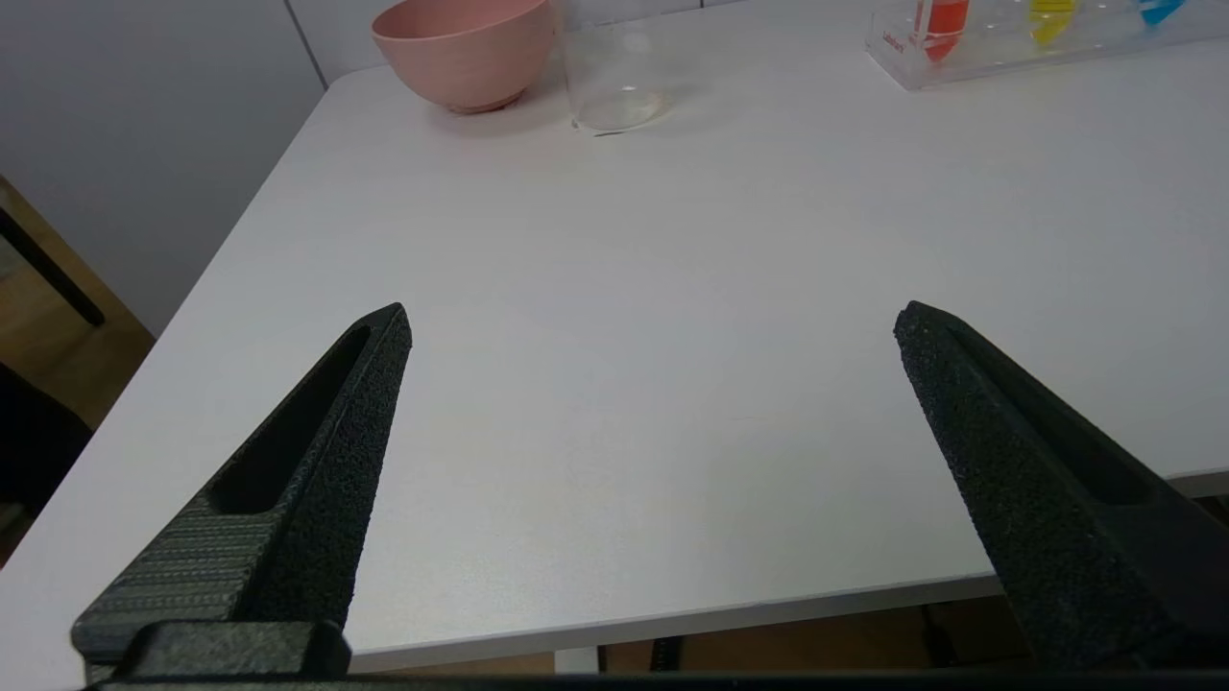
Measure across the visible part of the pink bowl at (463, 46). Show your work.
True size ~ 12.4 cm
Edges: (385, 56), (547, 56)
Size in the image = 547 - 385 = 162 px
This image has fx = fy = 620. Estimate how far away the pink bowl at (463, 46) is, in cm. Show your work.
Distance from the camera = focal length * true size / size in the image = 620 * 12.4 / 162 = 47.5 cm
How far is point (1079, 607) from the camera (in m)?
0.072
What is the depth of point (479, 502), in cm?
25.3
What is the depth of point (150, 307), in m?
0.872
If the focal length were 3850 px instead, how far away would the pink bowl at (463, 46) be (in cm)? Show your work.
Distance from the camera = focal length * true size / size in the image = 3850 * 12.4 / 162 = 294.7 cm
